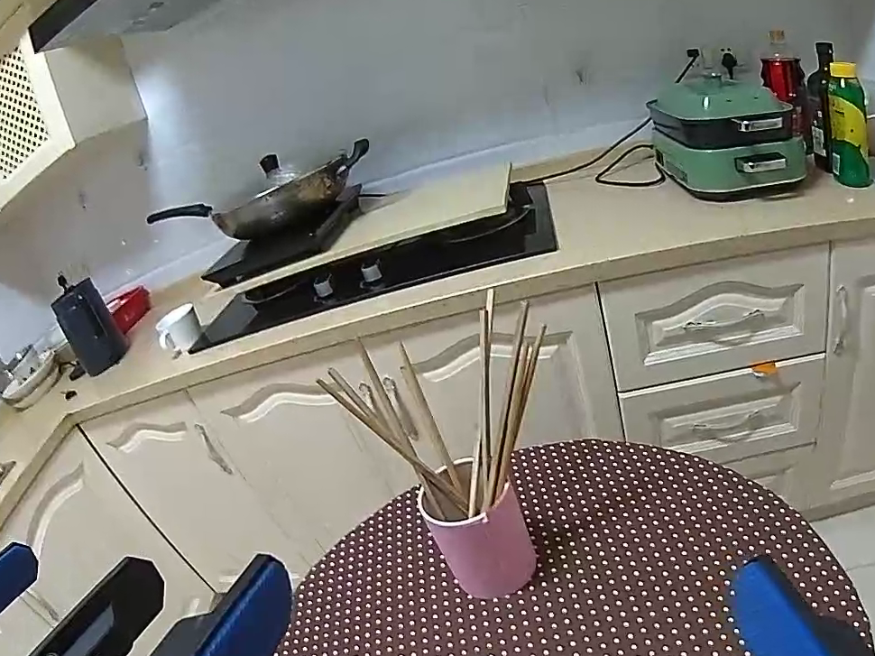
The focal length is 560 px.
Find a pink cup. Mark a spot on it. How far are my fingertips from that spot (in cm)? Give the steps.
Where the fingertips would meet: pixel (516, 558), depth ≈ 12.9 cm
Pink cup: pixel (491, 556), depth ≈ 45.9 cm
Ahead = object depth − fingertip depth = 45.9 − 12.9 = 33.0 cm
Right of the fingertips ≈ -1.8 cm
Down from the fingertips ≈ 9.1 cm
Total distance = √(ahead² + right² + down²) = √(33.0² + (-1.8)² + 9.1²) = 34.3 cm
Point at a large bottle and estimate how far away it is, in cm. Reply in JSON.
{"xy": [816, 87], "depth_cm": 82.9}
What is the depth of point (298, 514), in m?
1.174
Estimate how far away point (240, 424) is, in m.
1.018
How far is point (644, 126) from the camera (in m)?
1.100
